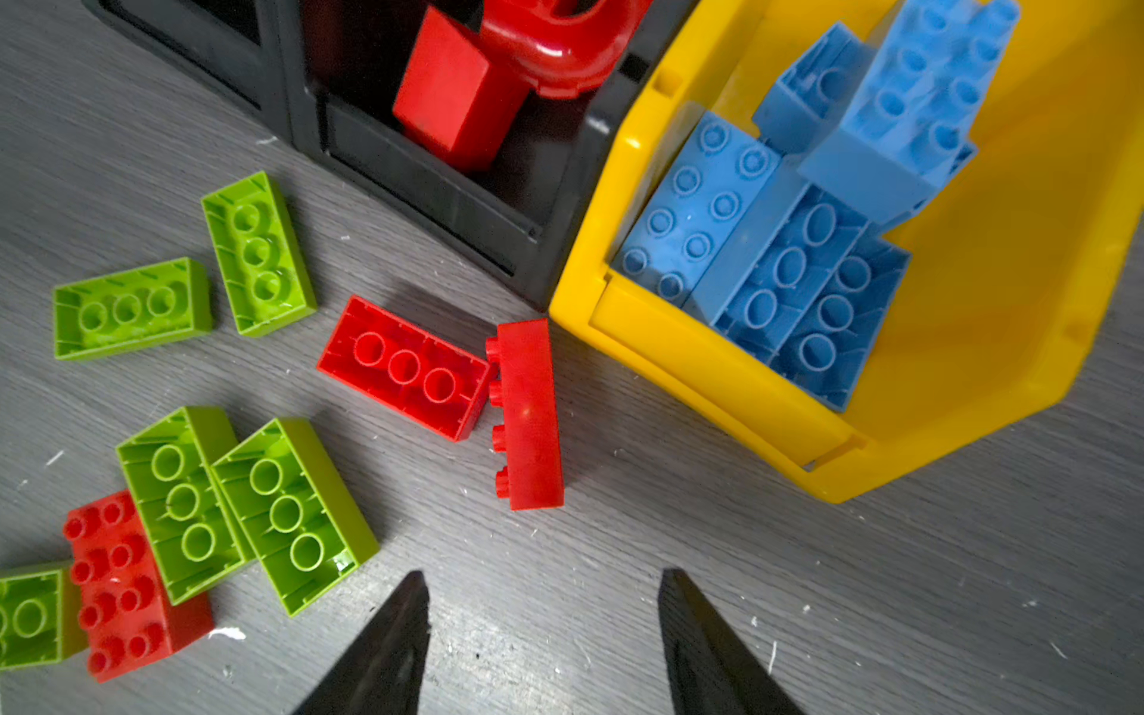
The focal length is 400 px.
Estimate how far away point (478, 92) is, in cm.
14.5
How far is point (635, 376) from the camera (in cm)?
17.6
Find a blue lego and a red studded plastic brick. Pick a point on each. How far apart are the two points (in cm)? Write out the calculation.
Blue lego: at (764, 279), depth ≈ 13.9 cm
Red studded plastic brick: at (140, 629), depth ≈ 15.6 cm
Gap across the image ≈ 26.5 cm
Depth gap = 15.6 - 13.9 = 1.7 cm
Straight-line distance = √(gap across the image² + depth gap²) = √(26.5² + 1.7²) = 26.6 cm
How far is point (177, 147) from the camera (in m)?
0.201
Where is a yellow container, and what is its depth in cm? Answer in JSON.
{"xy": [1019, 242], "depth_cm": 11.5}
